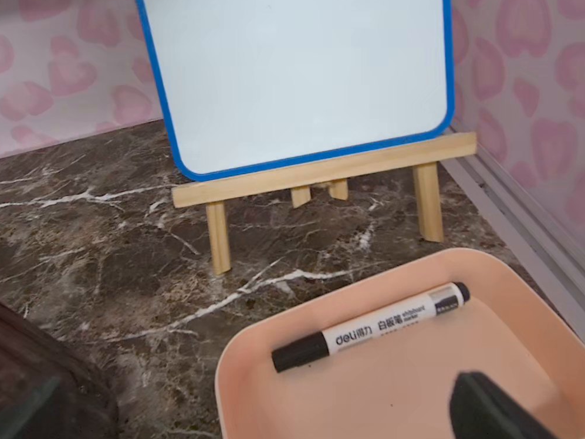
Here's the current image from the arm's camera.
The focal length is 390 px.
(1) Camera distance of the pink tray at <364, 431>?
Solution: Looks like 10.1 in.
(2) Taking the black whiteboard marker at <370, 328> as the closer one, how much farther is the surface at <44, 247>?
Solution: By about 4.0 in.
(3) From this vantage point, how far off is the surface at <108, 201>?
Solution: 16.7 in.
(4) Can you see whether the surface at <564, 338> or the surface at <259, 134> is farther from the camera?
Solution: The surface at <259, 134>, I'd say.
(5) How far off is the black whiteboard marker at <370, 328> from the surface at <169, 195>?
Solution: ~9.8 in
(6) Looking at this photo, what's the depth of the surface at <384, 153>?
Solution: Maybe 11.5 in.
(7) What's the camera depth reading for the surface at <169, 195>?
Solution: Looks like 16.6 in.
